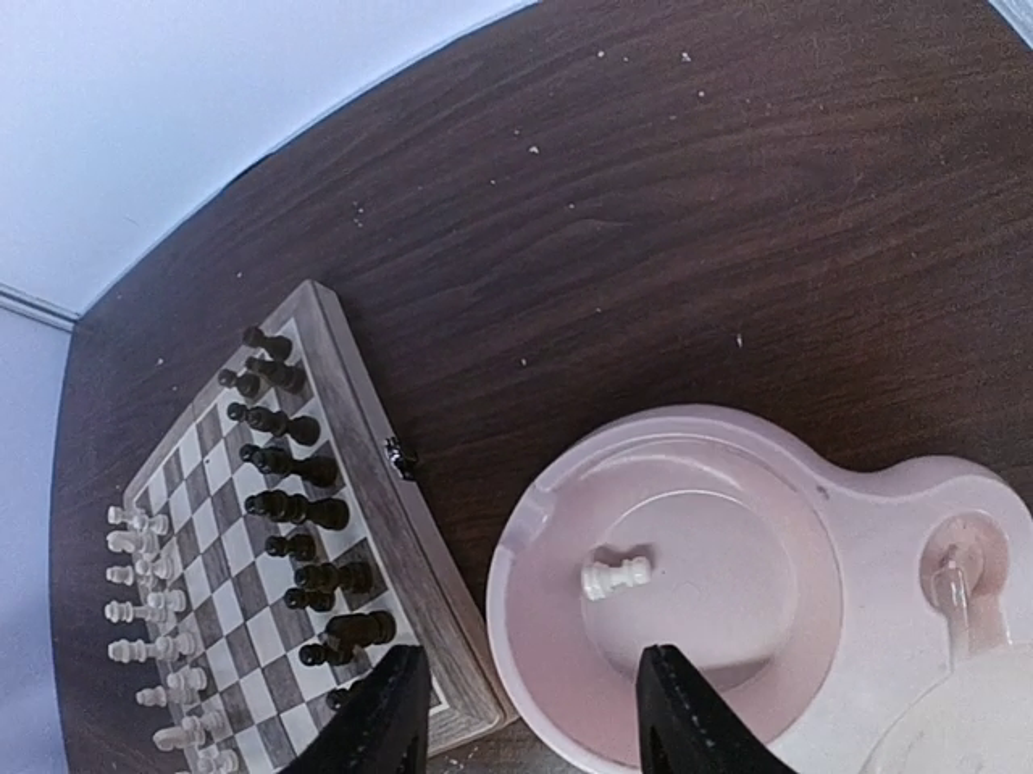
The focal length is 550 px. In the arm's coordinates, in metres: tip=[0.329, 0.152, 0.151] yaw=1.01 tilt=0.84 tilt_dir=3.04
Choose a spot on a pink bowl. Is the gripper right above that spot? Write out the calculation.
Pink bowl: at (744, 592)
Spot straight below the gripper: (681, 605)
Error right in the picture ≈ 0.027 m
Error up in the picture ≈ 0.004 m
Picture right, in the arm's axes = (cos(yaw), sin(yaw)) = (cos(1.01), sin(1.01)) = (0.532, 0.847)
Picture up, in the arm's axes = (-sin(yaw), cos(yaw)) = (-0.847, 0.532)
Move = error right · picture right + error up · picture up = 0.027 · (0.532, 0.847) + 0.004 · (-0.847, 0.532) = (0.011, 0.025) m
New position = tip + move = (0.329, 0.152) + (0.011, 0.025) = (0.340, 0.177) m
Length of the move = √(0.011² + 0.025²) = 0.027 m
Lined up (within 0.02 m)? 0.027 ≥ 0.02, so no
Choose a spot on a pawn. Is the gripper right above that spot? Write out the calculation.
Pawn: at (299, 547)
Spot straight below the gripper: (681, 605)
Error right in the picture ≈ -0.191 m
Error up in the picture ≈ 0.025 m
Picture right, in the arm's axes = (cos(yaw), sin(yaw)) = (cos(1.01), sin(1.01)) = (0.532, 0.847)
Picture up, in the arm's axes = (-sin(yaw), cos(yaw)) = (-0.847, 0.532)
Move = error right · picture right + error up · picture up = -0.191 · (0.532, 0.847) + 0.025 · (-0.847, 0.532) = (-0.123, -0.148) m
New position = tip + move = (0.329, 0.152) + (-0.123, -0.148) = (0.206, 0.004) m
Length of the move = √((-0.123)² + (-0.148)²) = 0.192 m
Lined up (within 0.02 m)? 0.192 ≥ 0.02, so no
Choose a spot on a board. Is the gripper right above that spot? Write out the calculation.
Board: at (196, 479)
Spot straight below the gripper: (681, 605)
Error right in the picture ≈ -0.322 m
Error up in the picture ≈ 0.068 m
Picture right, in the arm's axes = (cos(yaw), sin(yaw)) = (cos(1.01), sin(1.01)) = (0.532, 0.847)
Picture up, in the arm's axes = (-sin(yaw), cos(yaw)) = (-0.847, 0.532)
Move = error right · picture right + error up · picture up = -0.322 · (0.532, 0.847) + 0.068 · (-0.847, 0.532) = (-0.229, -0.237) m
New position = tip + move = (0.329, 0.152) + (-0.229, -0.237) = (0.100, -0.085) m
Length of the move = √((-0.229)² + (-0.237)²) = 0.330 m
Lined up (within 0.02 m)? 0.330 ≥ 0.02, so no
